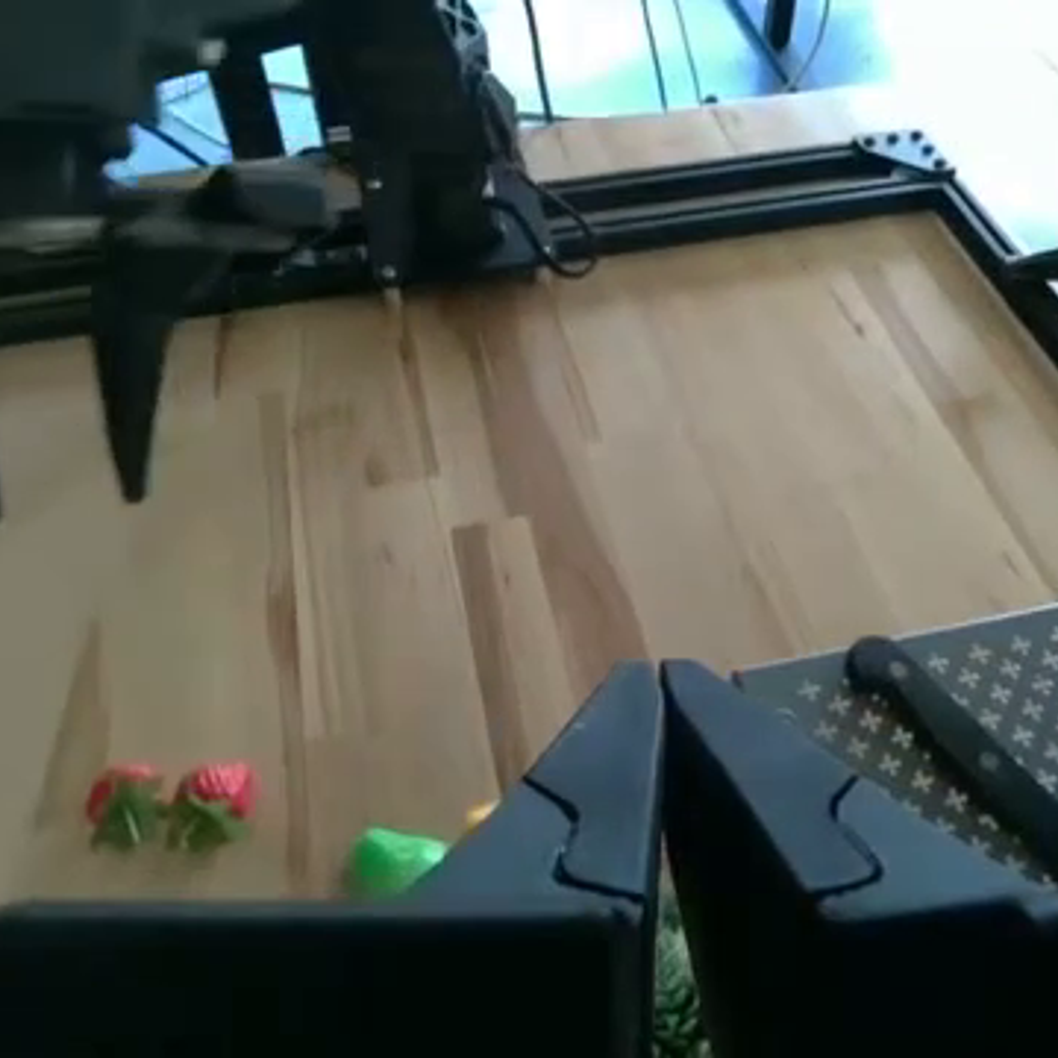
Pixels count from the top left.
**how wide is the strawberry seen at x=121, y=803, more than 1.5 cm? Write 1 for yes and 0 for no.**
1

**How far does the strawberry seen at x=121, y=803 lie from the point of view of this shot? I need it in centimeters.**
41.7 cm.

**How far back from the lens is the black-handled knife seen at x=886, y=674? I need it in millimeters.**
318 mm.

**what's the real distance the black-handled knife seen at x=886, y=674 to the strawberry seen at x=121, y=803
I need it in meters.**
0.328 m.

